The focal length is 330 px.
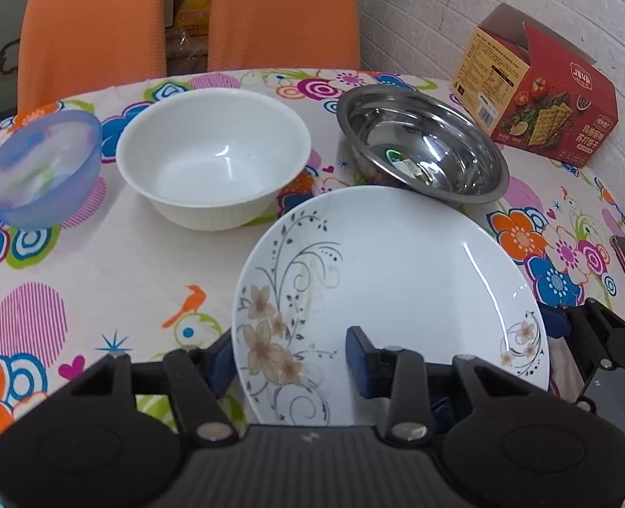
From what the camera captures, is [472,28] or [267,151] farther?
[472,28]

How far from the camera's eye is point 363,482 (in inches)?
1.73

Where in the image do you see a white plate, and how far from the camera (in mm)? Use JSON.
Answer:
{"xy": [392, 278], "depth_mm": 197}

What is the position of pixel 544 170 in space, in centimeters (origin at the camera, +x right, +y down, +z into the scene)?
(29.9, -10.8, 34.3)

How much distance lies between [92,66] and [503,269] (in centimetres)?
79.7

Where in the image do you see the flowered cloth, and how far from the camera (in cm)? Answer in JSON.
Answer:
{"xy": [80, 270], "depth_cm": 16.6}

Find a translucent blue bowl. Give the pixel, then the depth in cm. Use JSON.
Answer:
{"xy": [40, 167], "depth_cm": 20.0}

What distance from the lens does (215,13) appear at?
0.567 meters

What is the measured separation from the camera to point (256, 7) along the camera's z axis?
23.28 inches

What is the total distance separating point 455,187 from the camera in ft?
0.811

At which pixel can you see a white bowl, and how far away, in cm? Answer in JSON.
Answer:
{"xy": [214, 158], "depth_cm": 23.3}

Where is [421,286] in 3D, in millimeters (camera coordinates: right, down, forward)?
(68, 20, 198)

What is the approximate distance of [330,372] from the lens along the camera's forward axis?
160 mm

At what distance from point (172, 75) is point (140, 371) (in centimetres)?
94.7

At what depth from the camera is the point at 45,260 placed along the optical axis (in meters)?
0.162

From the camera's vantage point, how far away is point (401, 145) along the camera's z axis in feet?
0.897

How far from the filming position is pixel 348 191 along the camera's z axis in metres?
0.194

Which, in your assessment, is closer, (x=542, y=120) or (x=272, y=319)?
(x=272, y=319)

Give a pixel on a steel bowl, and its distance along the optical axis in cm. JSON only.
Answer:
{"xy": [424, 149], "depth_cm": 26.8}

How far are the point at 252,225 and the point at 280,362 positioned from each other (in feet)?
0.305

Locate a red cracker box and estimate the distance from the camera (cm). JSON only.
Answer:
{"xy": [540, 91], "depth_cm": 27.9}

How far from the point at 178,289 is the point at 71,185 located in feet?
0.297

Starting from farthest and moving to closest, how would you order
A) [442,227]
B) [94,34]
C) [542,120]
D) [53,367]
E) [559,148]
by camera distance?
[94,34] → [559,148] → [542,120] → [442,227] → [53,367]
